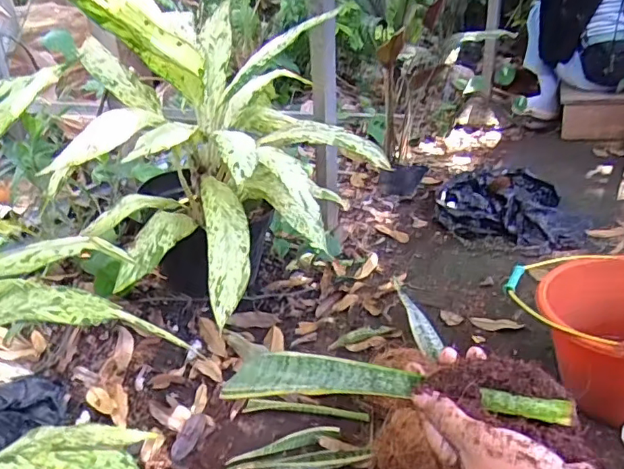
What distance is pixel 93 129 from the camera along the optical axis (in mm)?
810

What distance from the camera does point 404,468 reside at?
0.764m

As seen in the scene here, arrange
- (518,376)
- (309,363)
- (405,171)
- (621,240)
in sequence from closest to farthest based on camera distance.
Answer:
1. (518,376)
2. (309,363)
3. (621,240)
4. (405,171)

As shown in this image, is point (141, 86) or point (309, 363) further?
point (141, 86)

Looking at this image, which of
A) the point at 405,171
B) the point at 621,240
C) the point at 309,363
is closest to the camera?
the point at 309,363

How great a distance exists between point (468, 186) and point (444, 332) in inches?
20.49

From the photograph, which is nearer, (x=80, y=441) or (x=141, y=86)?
(x=80, y=441)

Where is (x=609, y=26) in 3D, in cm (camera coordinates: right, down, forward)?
(98.3, -68.6, 176.8)

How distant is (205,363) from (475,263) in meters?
0.681

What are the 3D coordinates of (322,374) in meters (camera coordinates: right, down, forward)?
(0.008, 0.102, 0.389)

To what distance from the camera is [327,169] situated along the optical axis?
1.675 metres

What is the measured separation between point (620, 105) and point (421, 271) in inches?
41.15

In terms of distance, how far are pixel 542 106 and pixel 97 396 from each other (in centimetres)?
189.8

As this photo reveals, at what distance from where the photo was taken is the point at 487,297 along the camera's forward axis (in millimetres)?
1182

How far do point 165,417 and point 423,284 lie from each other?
632 mm

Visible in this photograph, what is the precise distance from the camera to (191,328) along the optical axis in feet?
3.738

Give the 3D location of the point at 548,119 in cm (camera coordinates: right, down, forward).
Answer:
(93.3, -45.4, 210.8)

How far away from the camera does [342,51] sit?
2.248 meters

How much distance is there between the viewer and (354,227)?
4.890ft

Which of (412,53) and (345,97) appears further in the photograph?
(345,97)

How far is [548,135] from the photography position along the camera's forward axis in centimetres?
195.2

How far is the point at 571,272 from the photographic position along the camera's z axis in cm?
91.4

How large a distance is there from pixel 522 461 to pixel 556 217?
4.153ft
